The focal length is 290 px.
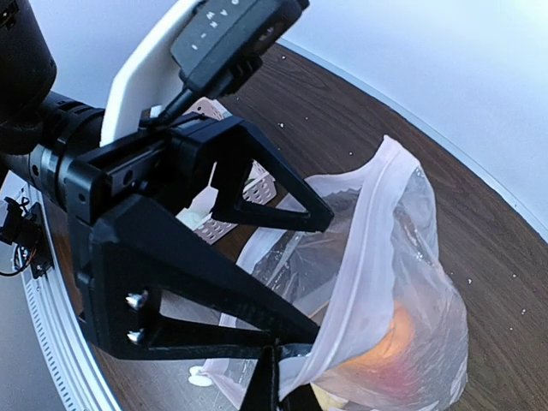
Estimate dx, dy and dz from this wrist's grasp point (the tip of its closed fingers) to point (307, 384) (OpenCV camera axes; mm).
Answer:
(6, -6, -24)

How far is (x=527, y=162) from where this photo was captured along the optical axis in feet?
1.103

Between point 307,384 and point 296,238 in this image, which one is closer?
point 307,384

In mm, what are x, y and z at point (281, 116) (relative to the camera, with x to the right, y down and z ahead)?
(6, -163, 529)

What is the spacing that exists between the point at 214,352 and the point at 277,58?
65.0 centimetres

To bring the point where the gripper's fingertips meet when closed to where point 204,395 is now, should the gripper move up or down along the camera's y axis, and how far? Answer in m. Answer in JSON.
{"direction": "down", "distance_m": 0.215}

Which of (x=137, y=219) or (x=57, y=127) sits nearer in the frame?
(x=137, y=219)

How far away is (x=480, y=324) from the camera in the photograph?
319 mm

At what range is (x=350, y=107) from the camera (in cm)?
51.5

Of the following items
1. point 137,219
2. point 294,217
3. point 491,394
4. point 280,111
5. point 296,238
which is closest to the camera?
point 137,219

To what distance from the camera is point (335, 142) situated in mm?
485

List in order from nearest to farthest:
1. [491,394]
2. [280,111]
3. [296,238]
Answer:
[296,238]
[491,394]
[280,111]

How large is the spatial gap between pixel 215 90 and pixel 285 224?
105 mm

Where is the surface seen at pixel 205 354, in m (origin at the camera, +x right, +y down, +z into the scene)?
(-0.026, 0.054, 0.092)

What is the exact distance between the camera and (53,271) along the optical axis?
1.522 ft

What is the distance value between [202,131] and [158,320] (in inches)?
3.34

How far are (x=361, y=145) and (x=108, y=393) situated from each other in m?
0.602

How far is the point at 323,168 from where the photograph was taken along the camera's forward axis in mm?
467

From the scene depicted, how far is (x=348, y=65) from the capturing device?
0.549 m

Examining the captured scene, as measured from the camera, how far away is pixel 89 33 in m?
0.487

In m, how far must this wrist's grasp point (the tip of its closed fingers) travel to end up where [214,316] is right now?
0.330

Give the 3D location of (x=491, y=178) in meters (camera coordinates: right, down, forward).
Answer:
(0.372, -0.044, 0.412)

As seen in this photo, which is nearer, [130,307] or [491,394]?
[130,307]

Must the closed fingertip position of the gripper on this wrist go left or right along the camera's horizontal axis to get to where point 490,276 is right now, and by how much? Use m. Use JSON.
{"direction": "right", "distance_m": 0.315}

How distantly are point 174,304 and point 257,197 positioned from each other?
20.7 centimetres

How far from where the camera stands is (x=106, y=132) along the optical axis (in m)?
0.094
